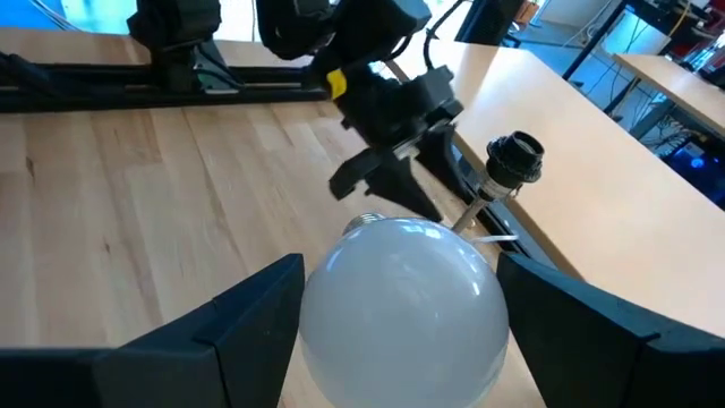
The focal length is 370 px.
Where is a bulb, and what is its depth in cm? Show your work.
Pixel: (403, 319)
Opposite edges: (301, 313), (506, 313)
Apparent span = 506 − 301 = 205 px
Real span ≈ 5.3 cm
Depth = focal length × real span / apparent span = 370 × 5.3 / 205 = 9.6 cm
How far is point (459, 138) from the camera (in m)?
0.771
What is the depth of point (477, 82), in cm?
98.5
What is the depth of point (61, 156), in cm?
41.0
